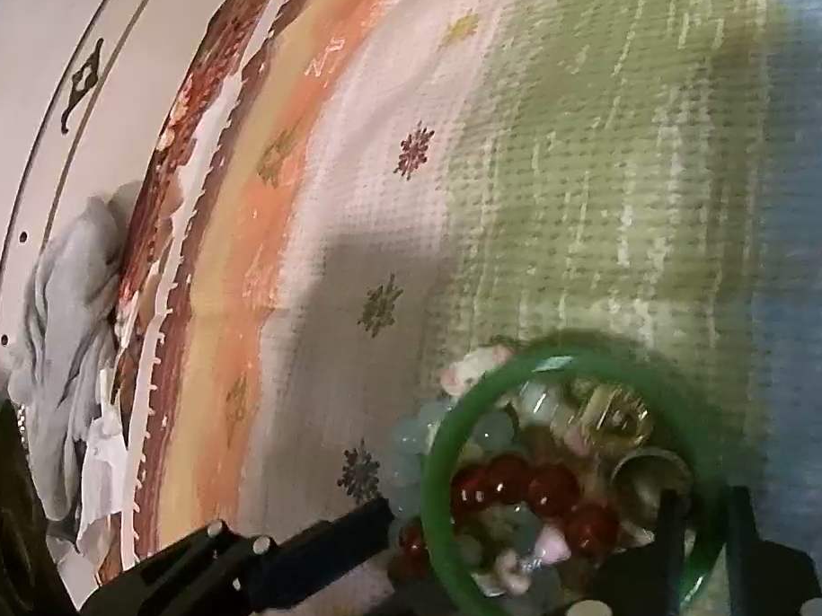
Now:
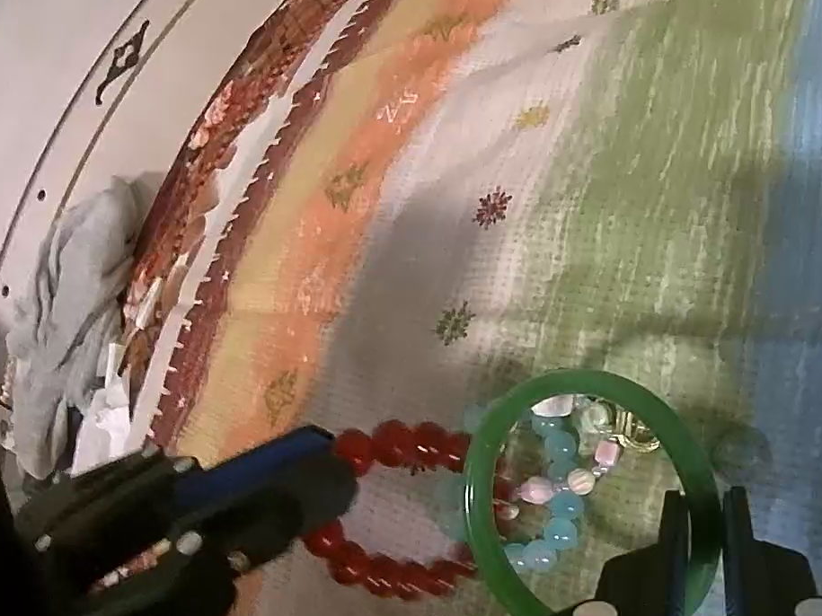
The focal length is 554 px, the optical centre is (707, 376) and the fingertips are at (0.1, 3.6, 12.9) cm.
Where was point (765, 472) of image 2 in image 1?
[796, 501]
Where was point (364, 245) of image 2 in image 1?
[293, 223]
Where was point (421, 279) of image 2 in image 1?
[347, 255]
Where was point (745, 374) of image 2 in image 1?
[755, 353]
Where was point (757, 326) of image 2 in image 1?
[769, 273]
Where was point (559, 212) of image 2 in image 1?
[487, 140]
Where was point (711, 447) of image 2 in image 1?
[714, 461]
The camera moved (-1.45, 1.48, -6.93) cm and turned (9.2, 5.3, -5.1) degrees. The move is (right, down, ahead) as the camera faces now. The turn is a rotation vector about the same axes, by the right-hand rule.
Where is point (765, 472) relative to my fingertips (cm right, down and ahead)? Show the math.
In image 1: (796, 501)
Lens distortion: small
Without the rotation = (796, 501) rotated by (-9.2, -5.3, 5.1) degrees = (731, 603)
Parallax in y = 603 - 472 = 131 px
Pixels from centre = 603 - 376 = 227 px
Depth = (focal length * move down - pixels from centre * move ahead) / parallax = (554 * 1.48 - 227 * (-6.93)) / 131 = (819.92 - (-1573.11)) / 131 = 2393.03 / 131 = 18.3 cm
Right of the camera = (x - centre x) * depth / focal length = (765 - 707) * 18.3 / 554 = 1.9 cm
Down from the camera = (y - centre y) * depth / focal length = (472 - 376) * 18.3 / 554 = 3.2 cm
Offset = (right, down, depth) - fingertips = (1.9, 3.2, 18.3) - (0.1, 3.6, 12.9) = (1.8, -0.4, 5.4) cm
Would closing now pinch that exact spot? no
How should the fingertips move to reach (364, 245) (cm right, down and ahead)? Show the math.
In image 1: (293, 223)
Lens distortion: too large to triangulate
Estimated depth ≈ 26.0 cm
Right of the camera ≈ -19.2 cm
Down from the camera ≈ -7.3 cm
Offset = (right, down, depth) - fingertips = (-19.2, -7.3, 26.0) - (0.1, 3.6, 12.9) = (-19.3, -10.9, 13.1) cm
Would closing now pinch that exact spot? no
